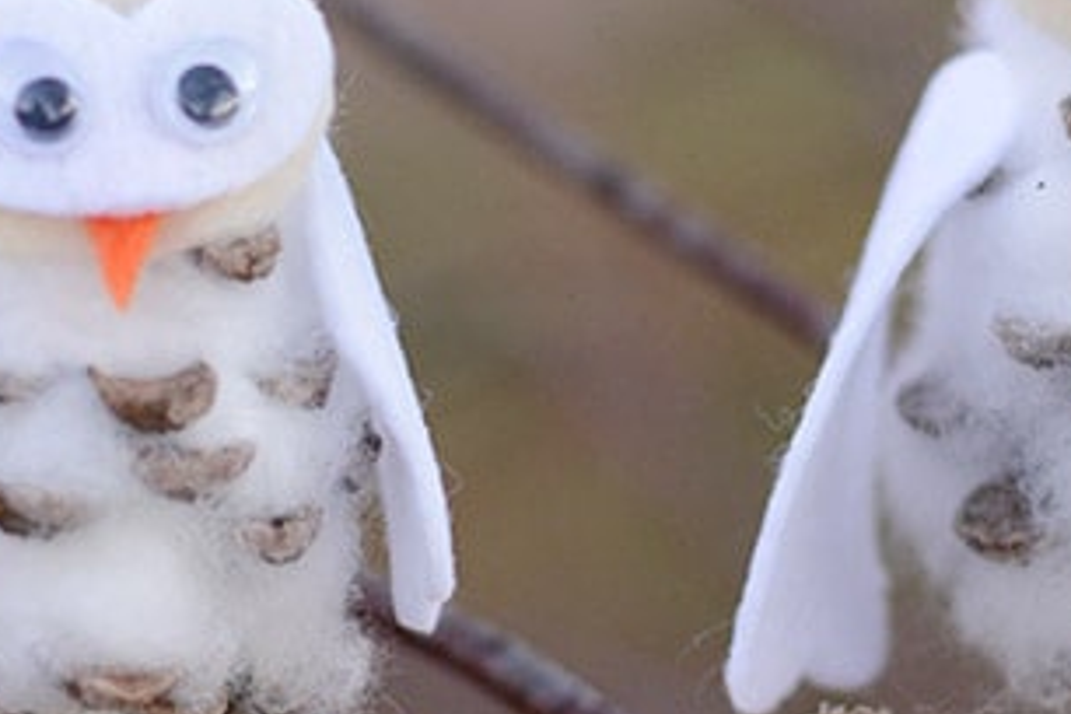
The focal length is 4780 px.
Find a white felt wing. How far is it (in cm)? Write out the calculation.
Position in the image: (838, 418)
Edge pixels: (768, 712), (971, 54)
Size in pixels = √((971 − 768)² + (712 − 54)²) = 689 px
Actual size ≈ 5.2 cm
Depth = focal length × actual size ÷ size in pixels = 4780 × 5.2 ÷ 689 = 36.1 cm
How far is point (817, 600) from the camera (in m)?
0.372
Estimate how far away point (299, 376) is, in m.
0.342
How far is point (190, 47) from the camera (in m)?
0.330
